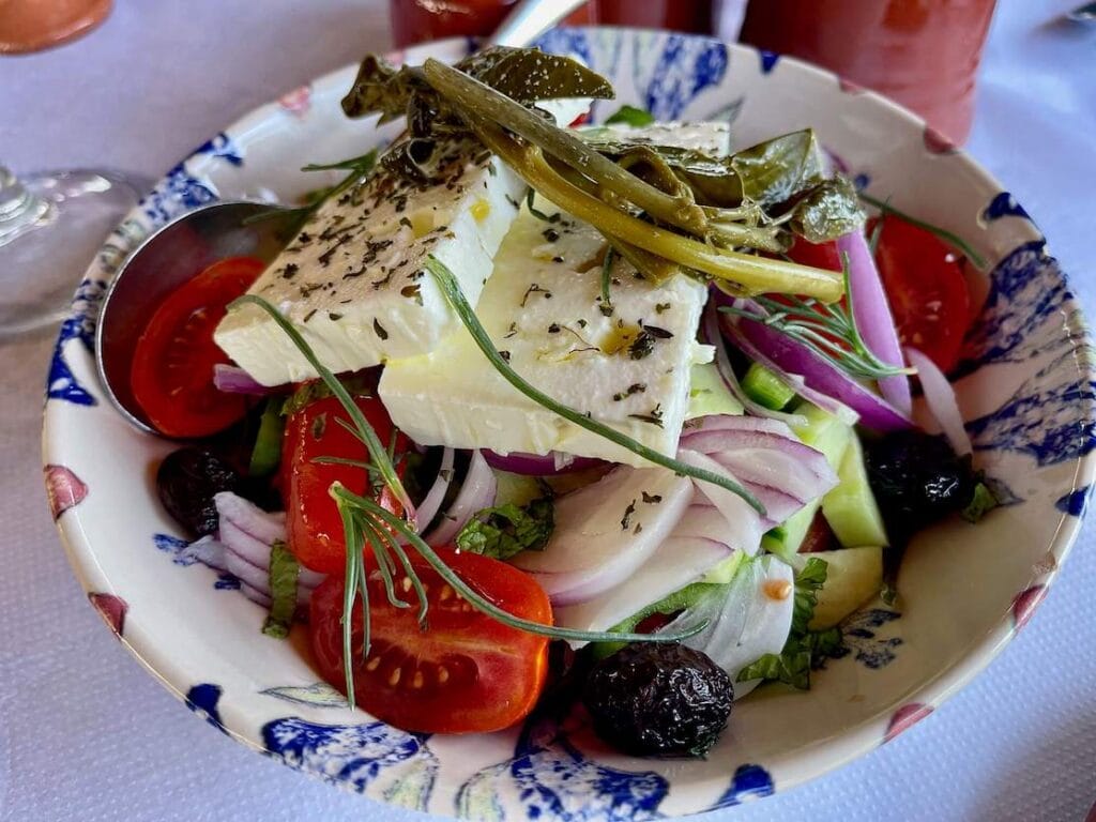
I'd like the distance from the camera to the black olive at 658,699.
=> It's about 237 millimetres away.
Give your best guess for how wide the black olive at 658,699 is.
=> It measures about 20 millimetres.
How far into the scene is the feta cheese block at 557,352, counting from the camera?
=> Maybe 257 millimetres.
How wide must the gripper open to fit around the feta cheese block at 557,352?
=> Approximately 64 millimetres.
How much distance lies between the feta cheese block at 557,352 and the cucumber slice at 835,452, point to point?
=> Roughly 71 millimetres in a straight line.
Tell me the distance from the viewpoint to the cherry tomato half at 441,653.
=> Roughly 250 millimetres from the viewpoint.
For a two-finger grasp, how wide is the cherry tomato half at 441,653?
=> Around 35 millimetres across.
